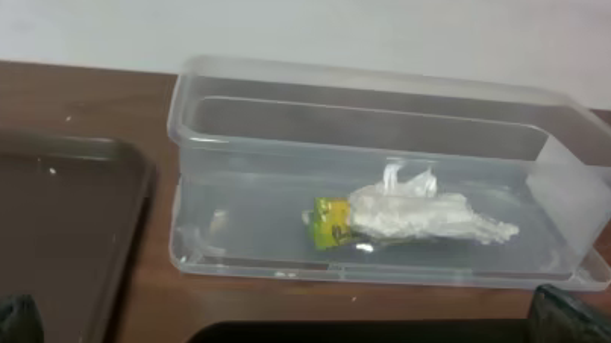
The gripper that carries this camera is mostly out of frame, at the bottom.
**how far ahead of the gripper tips is the wrapper at (329, 222) along its axis
I need it in centimetres.**
About 21.2 centimetres.

**Please say whether the tissue at (429, 216) lies to the right of the robot's hand. Reply YES or NO.**
YES.

**Distance from the jaw tips to the tissue at (429, 216) along the approach axis? I need it in centimetres.**
About 21.1 centimetres.

**Does the wrapper at (329, 222) appear on the right-hand side relative to the gripper? Reply YES or NO.**
YES.

